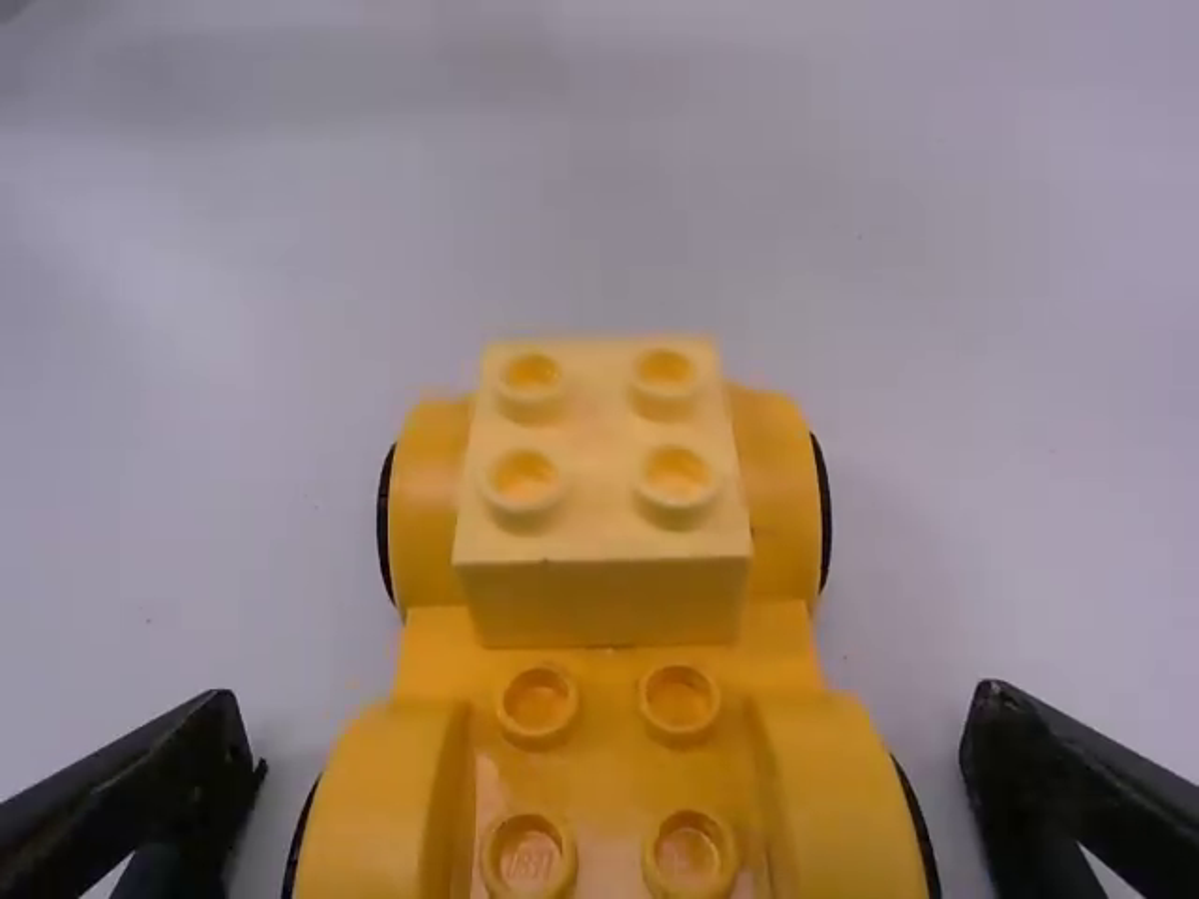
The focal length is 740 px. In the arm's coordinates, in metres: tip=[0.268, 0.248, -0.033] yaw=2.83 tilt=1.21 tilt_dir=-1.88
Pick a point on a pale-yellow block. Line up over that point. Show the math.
Pale-yellow block: pixel (602, 534)
Spot straight below the gripper: (607, 727)
Offset right in the image ≈ 0.000 m
Offset up in the image ≈ 0.009 m
Image right, in the arm's axes = (cos(yaw), sin(yaw)) = (cos(2.83), sin(2.83)) = (-0.952, 0.307)
Image up, in the arm's axes = (-sin(yaw), cos(yaw)) = (-0.307, -0.952)
Move = offset right · image right + offset up · image up = 0.000 · (-0.952, 0.307) + 0.009 · (-0.307, -0.952) = (-0.003, -0.009) m
Goal = tip + move = (0.268, 0.248) + (-0.003, -0.009) = (0.265, 0.239) m
Distance to move = √((-0.003)² + (-0.009)²) = 0.009 m
Lined up before moving (within 0.02 m)? 0.009 < 0.02, so yes
